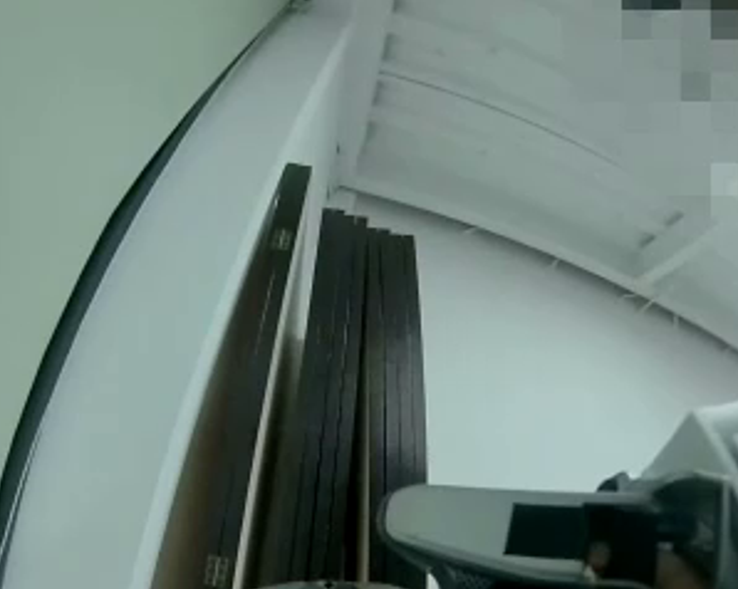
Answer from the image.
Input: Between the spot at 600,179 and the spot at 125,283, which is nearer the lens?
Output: the spot at 125,283
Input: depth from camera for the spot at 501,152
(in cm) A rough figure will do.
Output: 201 cm
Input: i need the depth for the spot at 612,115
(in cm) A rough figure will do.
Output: 167 cm
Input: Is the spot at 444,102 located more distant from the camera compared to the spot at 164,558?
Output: yes
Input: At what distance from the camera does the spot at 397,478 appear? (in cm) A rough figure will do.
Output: 72 cm
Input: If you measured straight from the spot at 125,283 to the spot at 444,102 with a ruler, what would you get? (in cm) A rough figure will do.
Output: 173 cm
